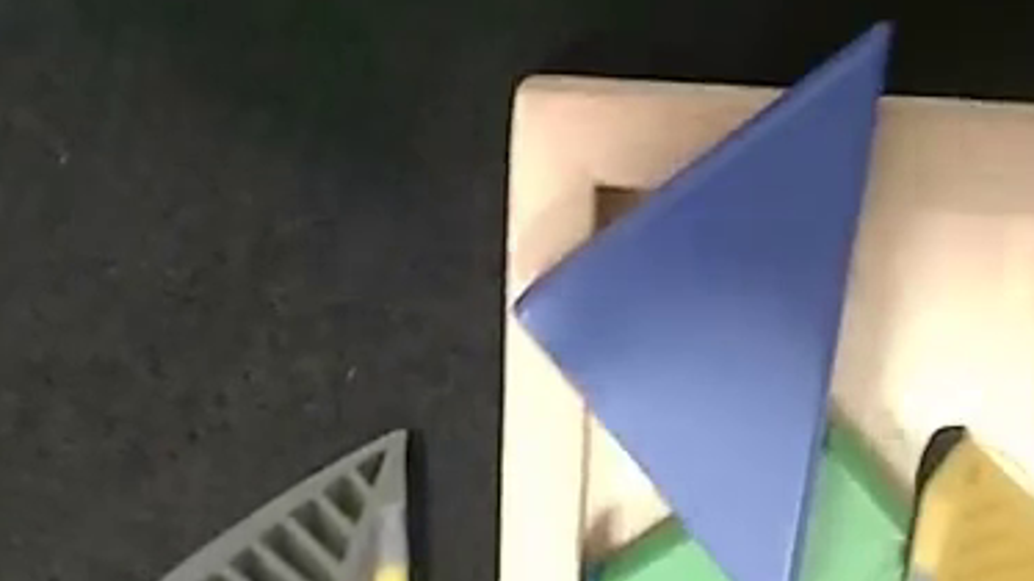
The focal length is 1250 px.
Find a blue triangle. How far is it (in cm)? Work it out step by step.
Location: (692, 322)
Edges: (542, 278), (836, 328)
Size in pixels = √((836 − 542)² + (328 − 278)²) = 298 px
Real size ≈ 2.9 cm
Distance = focal length × real size / size in pixels = 1250 × 2.9 / 298 = 12.2 cm
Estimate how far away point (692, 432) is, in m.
0.13
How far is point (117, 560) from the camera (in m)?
0.17
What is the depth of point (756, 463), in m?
0.13
